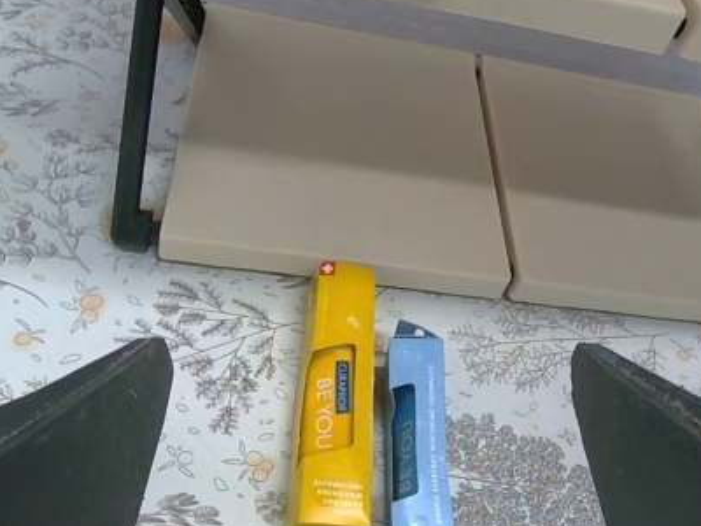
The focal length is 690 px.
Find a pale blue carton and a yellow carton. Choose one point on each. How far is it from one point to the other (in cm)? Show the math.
Pale blue carton: at (421, 523), depth ≈ 34.0 cm
Yellow carton: at (332, 433), depth ≈ 36.9 cm
Difference across the image ≈ 5.9 cm
Depth difference = 36.9 − 34.0 = 2.9 cm
Distance = √(difference across the image² + depth difference²) = √(5.9² + 2.9²) = 6.6 cm
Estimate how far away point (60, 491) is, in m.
0.100
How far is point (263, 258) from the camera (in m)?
0.434
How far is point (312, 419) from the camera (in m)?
0.377
